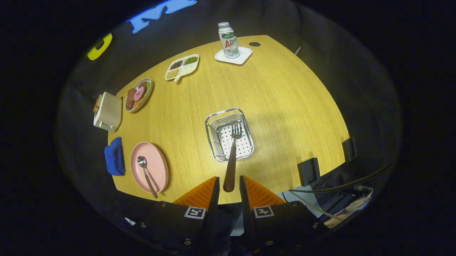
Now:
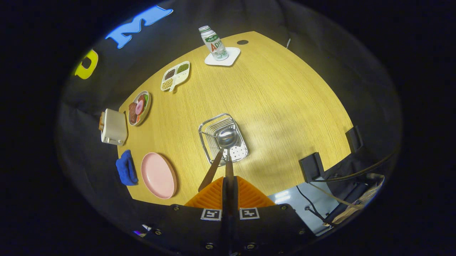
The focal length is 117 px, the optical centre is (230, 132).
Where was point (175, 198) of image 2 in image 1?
[164, 193]
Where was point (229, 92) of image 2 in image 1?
[237, 90]
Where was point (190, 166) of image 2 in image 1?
[185, 161]
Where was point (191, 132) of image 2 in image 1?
[191, 125]
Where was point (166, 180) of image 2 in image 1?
[157, 173]
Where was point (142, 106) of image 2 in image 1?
[142, 93]
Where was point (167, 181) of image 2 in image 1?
[158, 174]
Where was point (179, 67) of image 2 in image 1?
[187, 59]
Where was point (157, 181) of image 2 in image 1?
[147, 174]
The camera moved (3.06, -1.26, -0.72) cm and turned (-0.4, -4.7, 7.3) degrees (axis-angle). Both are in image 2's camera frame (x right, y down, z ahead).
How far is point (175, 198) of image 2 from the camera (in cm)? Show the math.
In image 1: (164, 193)
Lens distortion: too large to triangulate
Depth by eye ≈ 31.0 cm
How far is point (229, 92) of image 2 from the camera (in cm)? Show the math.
In image 1: (237, 90)
Lens distortion: too large to triangulate
Depth by eye ≈ 34.0 cm
